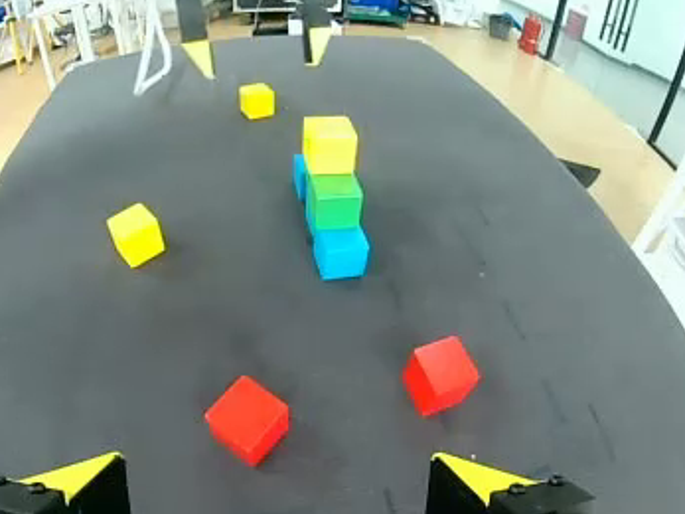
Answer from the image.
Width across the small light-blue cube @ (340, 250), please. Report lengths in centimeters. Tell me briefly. 3.6 cm
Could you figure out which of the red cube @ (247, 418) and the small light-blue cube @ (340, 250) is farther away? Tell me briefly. The farther one is the small light-blue cube.
